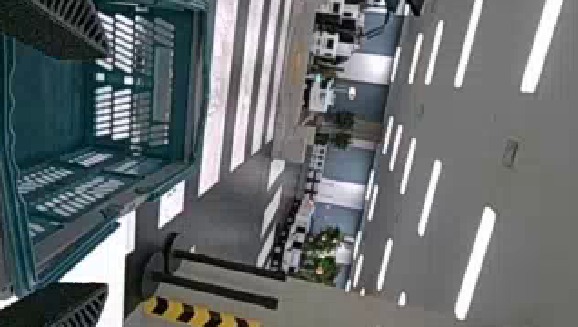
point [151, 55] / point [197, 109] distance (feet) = 0.3
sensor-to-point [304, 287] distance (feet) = 10.3
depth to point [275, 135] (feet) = 22.2
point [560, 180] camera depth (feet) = 9.9
